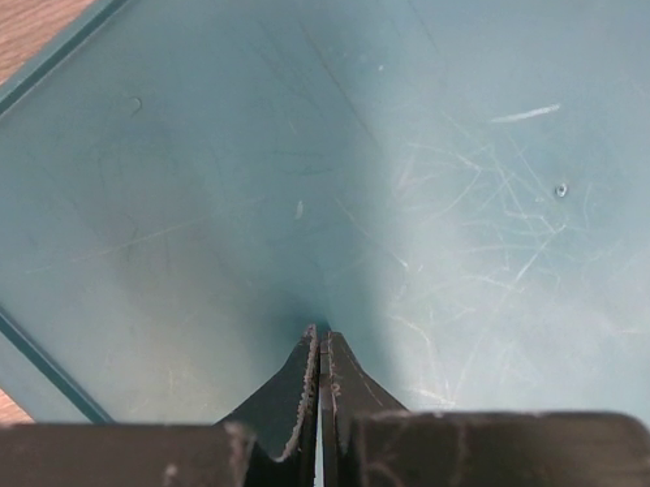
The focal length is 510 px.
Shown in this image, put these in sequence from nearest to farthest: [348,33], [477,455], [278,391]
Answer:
[477,455] < [278,391] < [348,33]

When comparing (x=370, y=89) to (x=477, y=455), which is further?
(x=370, y=89)

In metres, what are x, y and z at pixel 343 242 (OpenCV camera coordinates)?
(0.005, 0.000, 0.145)

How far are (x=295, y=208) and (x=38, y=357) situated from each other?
3.43 inches

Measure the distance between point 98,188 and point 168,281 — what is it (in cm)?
3.2

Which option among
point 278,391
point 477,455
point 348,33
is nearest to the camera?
point 477,455

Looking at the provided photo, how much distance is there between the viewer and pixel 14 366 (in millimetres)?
149

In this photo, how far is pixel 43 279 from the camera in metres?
0.145

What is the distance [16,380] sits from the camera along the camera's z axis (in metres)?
0.150

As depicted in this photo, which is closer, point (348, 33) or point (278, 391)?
point (278, 391)

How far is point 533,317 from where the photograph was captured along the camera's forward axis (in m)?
0.146

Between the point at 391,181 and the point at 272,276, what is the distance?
1.68 inches

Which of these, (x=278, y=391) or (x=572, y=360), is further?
(x=572, y=360)

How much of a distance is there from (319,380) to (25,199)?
0.097 meters

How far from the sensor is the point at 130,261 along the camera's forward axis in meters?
0.145

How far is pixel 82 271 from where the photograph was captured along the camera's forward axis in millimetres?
145

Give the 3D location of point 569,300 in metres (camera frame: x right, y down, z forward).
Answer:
(0.071, 0.016, 0.146)

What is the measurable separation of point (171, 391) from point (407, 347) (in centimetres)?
7.1

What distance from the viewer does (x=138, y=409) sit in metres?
0.152

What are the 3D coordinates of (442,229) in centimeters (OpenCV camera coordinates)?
(3.3, -0.4, 14.4)

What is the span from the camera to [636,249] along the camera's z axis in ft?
0.477

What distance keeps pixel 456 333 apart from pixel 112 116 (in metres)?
0.112

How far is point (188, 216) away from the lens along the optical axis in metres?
0.143
